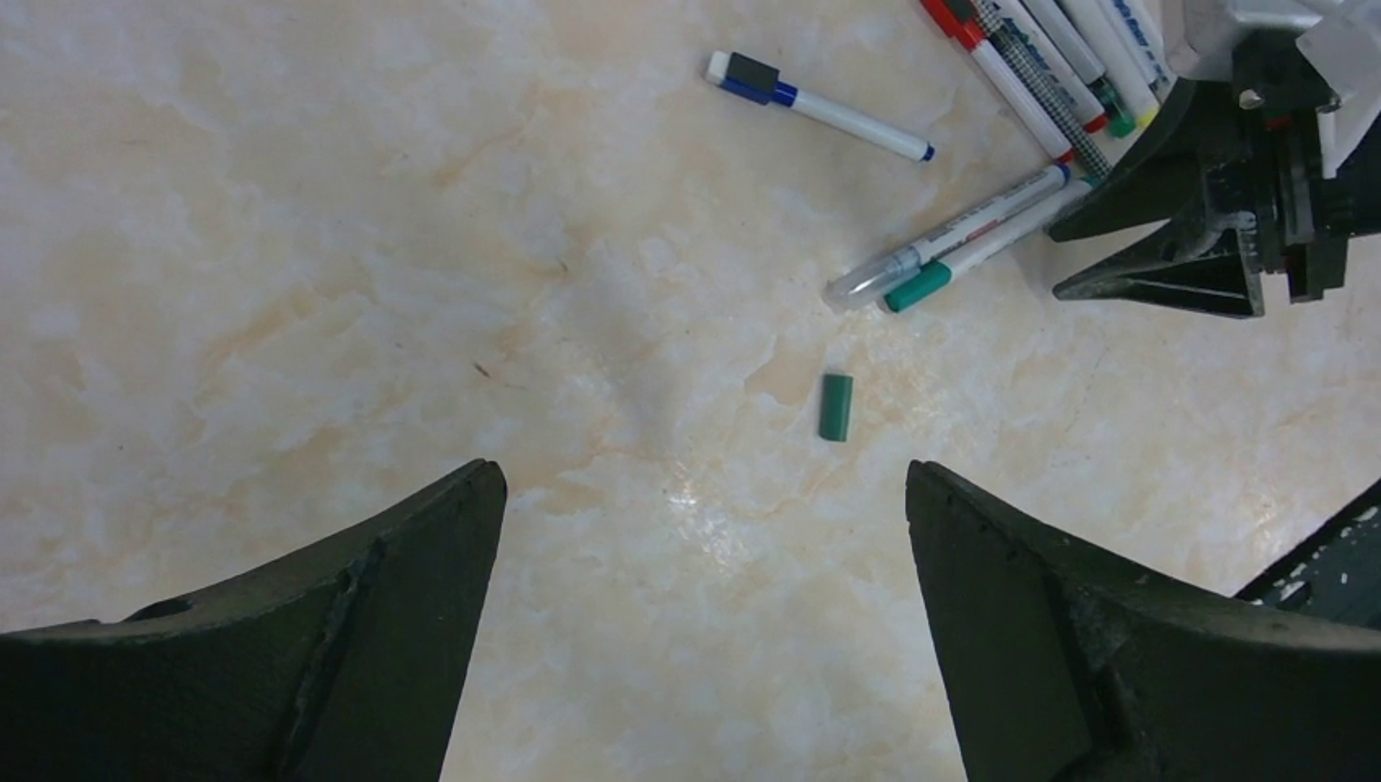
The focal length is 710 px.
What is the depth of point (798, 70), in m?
0.32
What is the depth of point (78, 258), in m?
0.26
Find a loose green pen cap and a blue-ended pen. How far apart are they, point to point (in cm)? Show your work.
Loose green pen cap: at (836, 406), depth ~ 32.2 cm
Blue-ended pen: at (819, 109), depth ~ 31.2 cm
Offset across the image ~ 13.2 cm
Depth offset = 32.2 - 31.2 = 1.0 cm
Straight-line distance = sqrt(offset across the image**2 + depth offset**2) = sqrt(13.2**2 + 1.0**2) = 13.2 cm
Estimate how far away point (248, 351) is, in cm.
27.7
